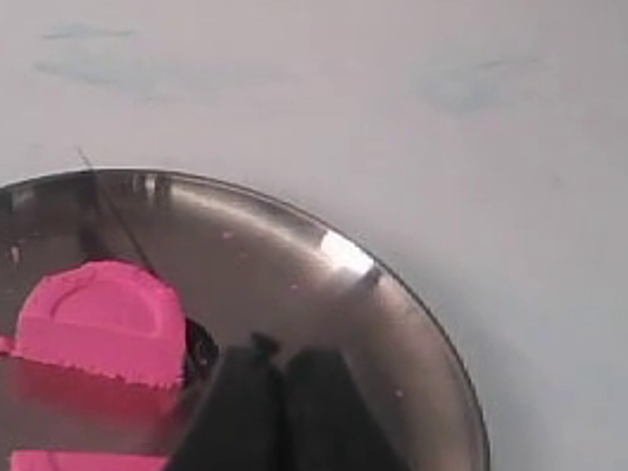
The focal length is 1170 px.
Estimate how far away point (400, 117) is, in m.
0.67
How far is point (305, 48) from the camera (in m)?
0.71
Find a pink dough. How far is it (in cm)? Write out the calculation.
Position in the image: (105, 317)
Endpoints: (27, 301), (183, 334)
Span in pixels = sqrt((183 - 27)^2 + (334 - 301)^2) = 159 px
True span: about 6.3 cm
Depth = focal length * true span / span in pixels = 1170 * 6.3 / 159 = 46.4 cm
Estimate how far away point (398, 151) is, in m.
0.65
